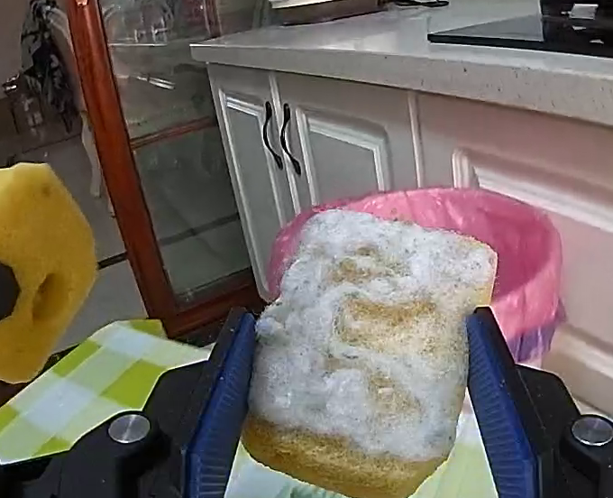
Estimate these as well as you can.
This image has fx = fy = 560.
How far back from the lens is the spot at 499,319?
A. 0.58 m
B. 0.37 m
B. 0.37 m
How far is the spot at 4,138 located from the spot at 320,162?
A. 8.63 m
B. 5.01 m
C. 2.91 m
B. 5.01 m
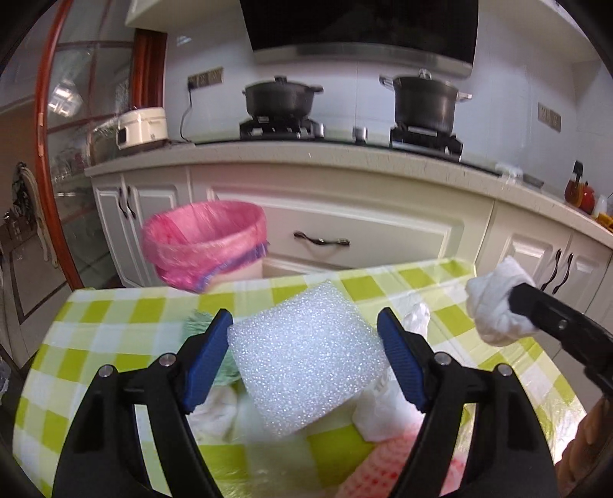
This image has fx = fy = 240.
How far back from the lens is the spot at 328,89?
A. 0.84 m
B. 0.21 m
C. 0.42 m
A. 0.84 m
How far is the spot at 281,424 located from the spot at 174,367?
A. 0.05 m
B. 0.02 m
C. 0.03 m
A. 0.05 m
